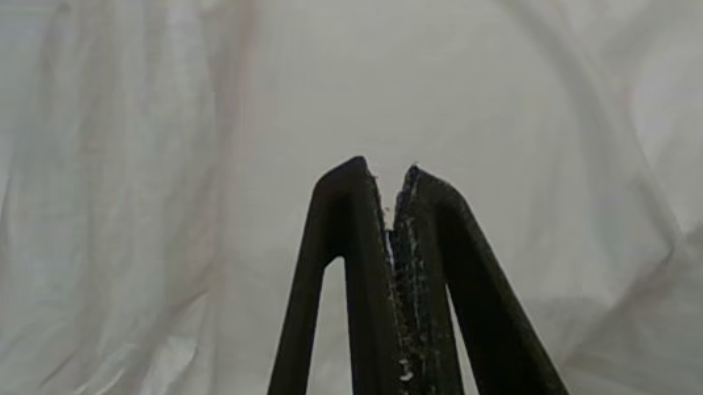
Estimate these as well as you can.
<question>From this vantage point, how far off is the point at x=1, y=110? Report lengths in inches. Just the number.</question>
<answer>13.2</answer>
<question>Given the point at x=635, y=15 and the point at x=141, y=219, return the one farther from the camera.</question>
<answer>point at x=635, y=15</answer>
<question>Give me the range from the camera to the point at x=19, y=179. Report lengths in inches. Just the number.</question>
<answer>11.8</answer>
